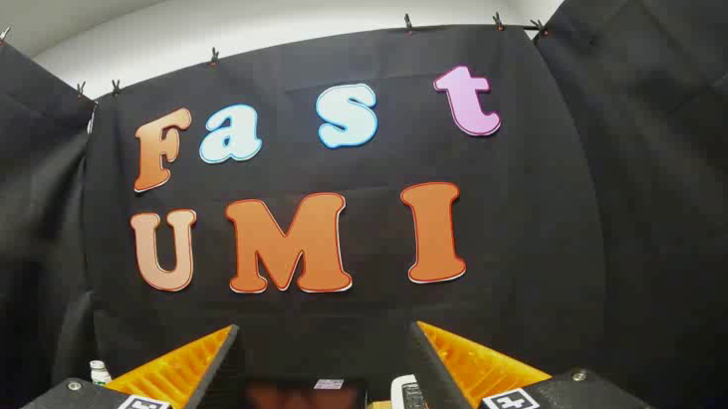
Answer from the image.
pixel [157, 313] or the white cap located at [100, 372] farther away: Pixel [157, 313].
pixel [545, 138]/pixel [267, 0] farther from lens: Pixel [267, 0].
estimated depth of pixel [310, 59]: 1004mm.
